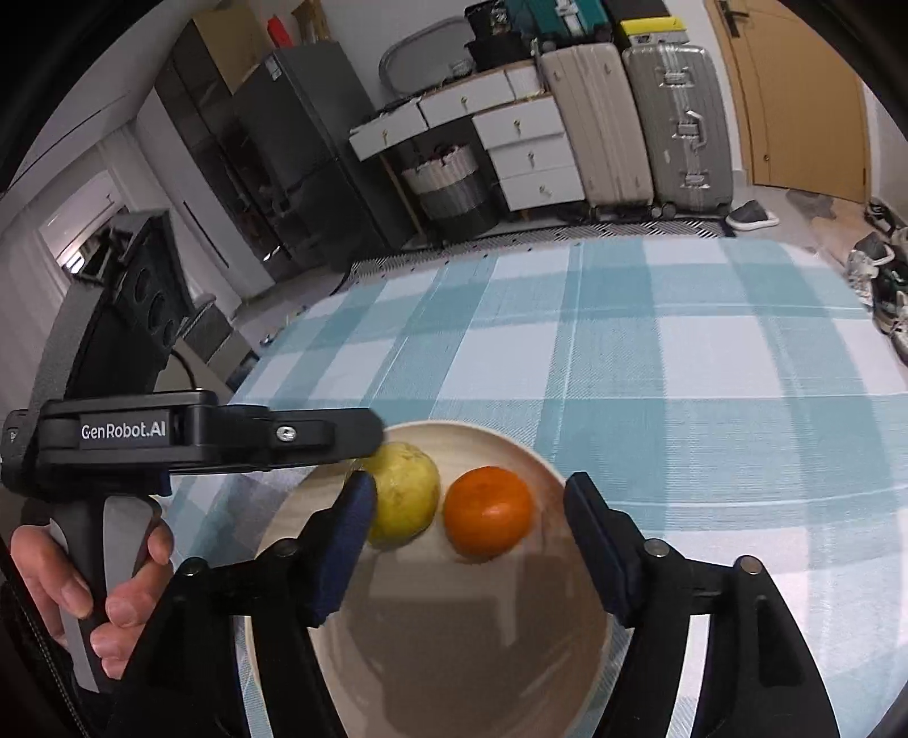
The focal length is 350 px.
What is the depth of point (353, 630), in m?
0.140
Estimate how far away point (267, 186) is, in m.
1.668
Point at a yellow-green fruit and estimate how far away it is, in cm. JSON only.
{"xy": [408, 480], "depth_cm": 15.3}
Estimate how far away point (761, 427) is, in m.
0.131
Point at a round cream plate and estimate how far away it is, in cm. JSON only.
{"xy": [436, 644], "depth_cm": 12.6}
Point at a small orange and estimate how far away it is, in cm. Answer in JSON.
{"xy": [490, 506], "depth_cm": 13.4}
